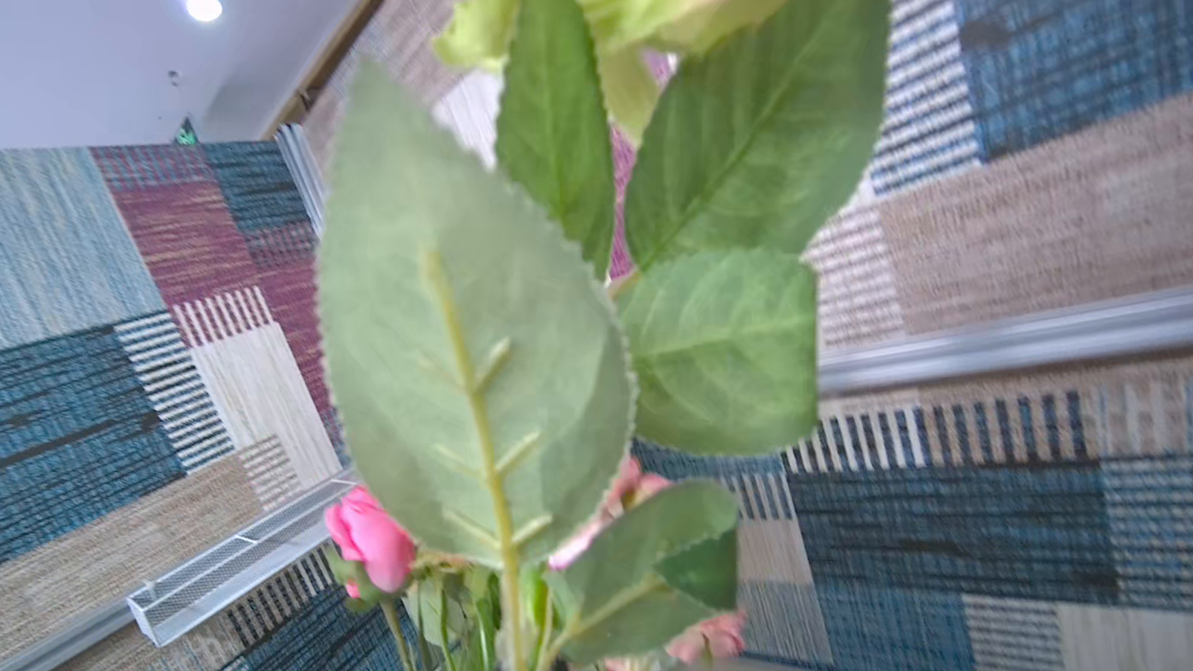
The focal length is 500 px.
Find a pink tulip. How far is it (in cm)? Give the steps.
Location: (370, 538)
Endpoints: (338, 504), (406, 579)
Size in the image = √((406 - 338)² + (579 - 504)²) = 101 px
Physical size ≈ 5.3 cm
Distance = focal length · physical size / size in the image = 500 · 5.3 / 101 = 26.2 cm
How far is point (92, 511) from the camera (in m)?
0.642
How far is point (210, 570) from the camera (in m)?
0.689
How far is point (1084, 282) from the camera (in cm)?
39.0
